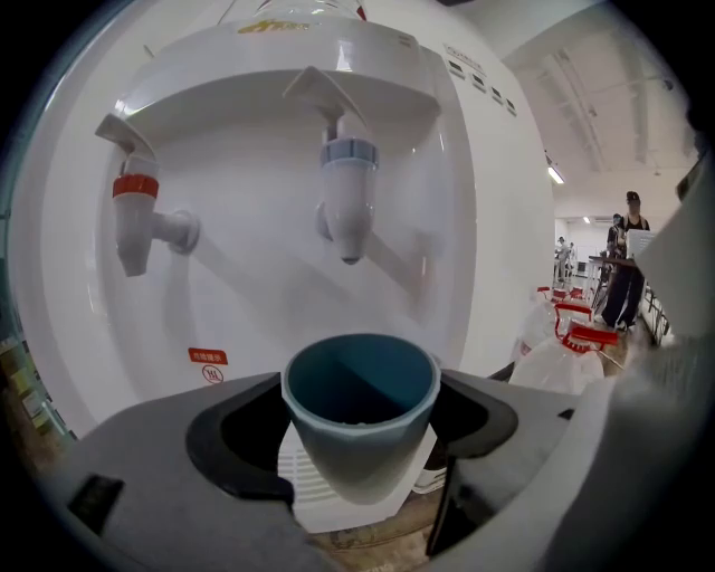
Tell me the distance from the camera to the point at x=276, y=255. Give it in cm. Answer in JSON.
=> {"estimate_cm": 10.5}
Where in the image can you see a blue-collared tap? Answer in JSON.
=> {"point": [344, 201]}
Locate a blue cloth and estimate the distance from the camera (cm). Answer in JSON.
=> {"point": null, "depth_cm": null}
Next, the distance between the point at x=278, y=196 and the point at x=417, y=187. Give it in cm. Answer in JSON.
=> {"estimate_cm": 9.5}
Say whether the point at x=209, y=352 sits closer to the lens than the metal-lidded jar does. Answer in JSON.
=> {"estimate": null}
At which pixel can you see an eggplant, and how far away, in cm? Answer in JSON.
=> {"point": null, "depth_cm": null}
